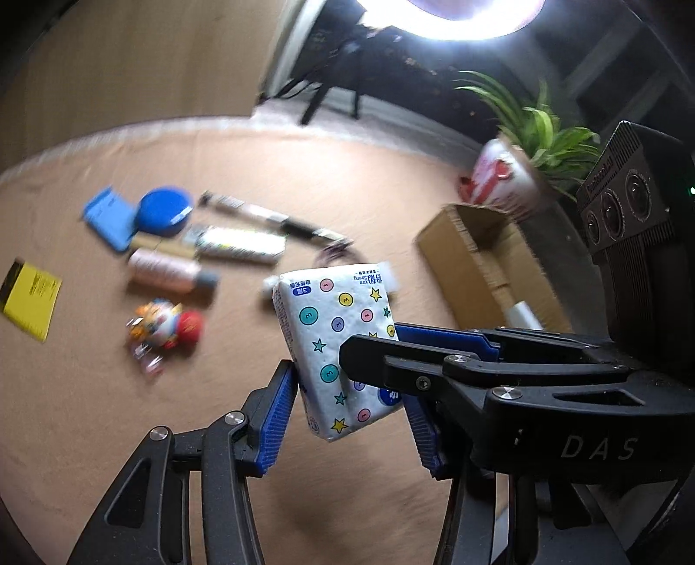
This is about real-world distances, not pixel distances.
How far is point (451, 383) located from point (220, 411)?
144mm

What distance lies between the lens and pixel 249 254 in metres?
0.198

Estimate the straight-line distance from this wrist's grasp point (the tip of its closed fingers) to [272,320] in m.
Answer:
0.084

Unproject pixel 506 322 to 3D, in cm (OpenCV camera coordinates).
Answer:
(14.4, 2.5, 21.2)

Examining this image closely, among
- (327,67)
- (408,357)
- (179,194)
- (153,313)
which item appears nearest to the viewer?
(408,357)

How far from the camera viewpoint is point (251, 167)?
0.834 feet

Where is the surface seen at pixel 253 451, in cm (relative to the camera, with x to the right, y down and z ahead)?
(-2.8, 4.7, 6.6)

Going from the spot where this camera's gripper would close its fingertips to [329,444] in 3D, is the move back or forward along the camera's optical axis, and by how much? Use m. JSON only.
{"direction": "forward", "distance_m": 0.034}

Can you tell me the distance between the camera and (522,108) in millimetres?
281

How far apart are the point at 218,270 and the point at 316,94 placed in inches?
12.44

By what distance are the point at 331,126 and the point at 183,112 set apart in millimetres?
240

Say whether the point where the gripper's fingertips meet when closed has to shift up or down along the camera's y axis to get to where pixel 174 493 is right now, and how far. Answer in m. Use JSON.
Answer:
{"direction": "down", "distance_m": 0.019}

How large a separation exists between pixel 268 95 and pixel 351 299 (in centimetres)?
45.0

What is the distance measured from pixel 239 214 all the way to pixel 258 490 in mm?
223

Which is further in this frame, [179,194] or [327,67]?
[327,67]

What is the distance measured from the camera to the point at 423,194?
376 millimetres

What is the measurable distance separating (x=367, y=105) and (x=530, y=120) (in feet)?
1.134

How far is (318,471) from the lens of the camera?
0.152 m

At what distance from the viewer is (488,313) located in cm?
22.9

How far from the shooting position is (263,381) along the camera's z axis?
16.8cm

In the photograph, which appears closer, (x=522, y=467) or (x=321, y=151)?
(x=522, y=467)

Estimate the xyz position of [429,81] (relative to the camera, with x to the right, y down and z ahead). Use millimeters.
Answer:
(198, -521, 474)

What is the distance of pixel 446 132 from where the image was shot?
0.627m

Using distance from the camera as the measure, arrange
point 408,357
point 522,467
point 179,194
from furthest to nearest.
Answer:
point 179,194 → point 408,357 → point 522,467

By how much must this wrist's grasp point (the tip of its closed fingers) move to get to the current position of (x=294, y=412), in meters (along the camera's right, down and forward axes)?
(-0.036, 0.045, 0.036)

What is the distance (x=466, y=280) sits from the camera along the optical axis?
0.246 m
